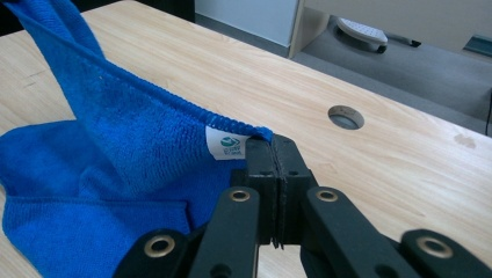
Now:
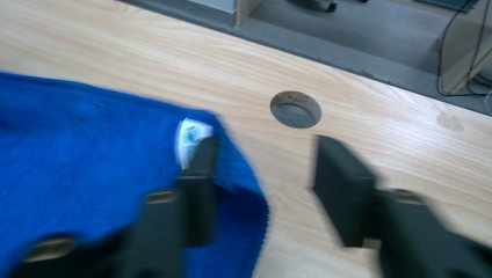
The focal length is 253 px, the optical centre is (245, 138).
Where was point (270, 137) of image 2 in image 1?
[327, 131]
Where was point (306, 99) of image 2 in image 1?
[354, 112]
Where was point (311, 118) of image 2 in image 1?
[355, 126]
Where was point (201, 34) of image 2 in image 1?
[280, 61]
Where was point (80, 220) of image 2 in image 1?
hidden
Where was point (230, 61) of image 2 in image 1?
[300, 82]
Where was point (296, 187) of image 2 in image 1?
[343, 162]
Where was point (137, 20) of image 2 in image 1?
[236, 48]
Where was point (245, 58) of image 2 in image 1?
[311, 80]
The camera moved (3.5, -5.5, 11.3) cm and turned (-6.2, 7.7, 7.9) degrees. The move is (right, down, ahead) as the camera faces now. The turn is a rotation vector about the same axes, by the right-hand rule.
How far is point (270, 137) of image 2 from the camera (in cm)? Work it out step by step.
Same point in image 1: (327, 131)
Lens distortion: small
With the camera's turn undone = (327, 131) rotated by (6.2, -7.7, -7.9) degrees = (288, 95)
Parallax in y = 95 - 137 = -42 px
Pixels from centre = 95 - 138 = -43 px
Depth = (focal length * move down - pixels from centre * move ahead) / parallax = (253 * (-5.5) - (-43) * 11.3) / (-42) = (-1391.5 - (-485.9)) / (-42) = -905.6 / (-42) = 21.6 cm
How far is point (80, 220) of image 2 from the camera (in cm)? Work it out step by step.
Same point in image 1: hidden, so can't triangulate
Depth ~ 16.3 cm
